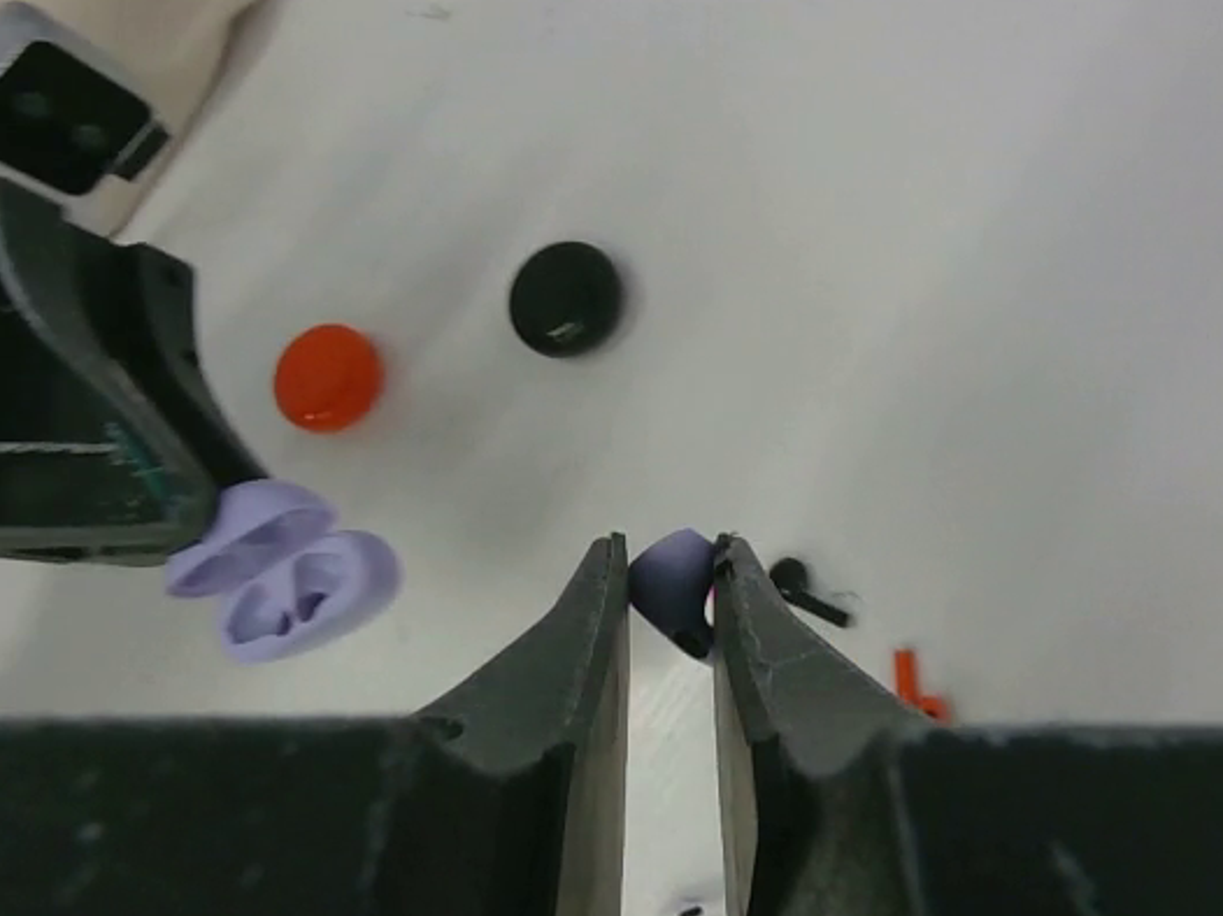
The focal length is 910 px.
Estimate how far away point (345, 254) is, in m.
0.426
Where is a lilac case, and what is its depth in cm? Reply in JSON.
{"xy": [296, 587], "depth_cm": 22.9}
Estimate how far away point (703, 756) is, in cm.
31.5
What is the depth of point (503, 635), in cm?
35.0
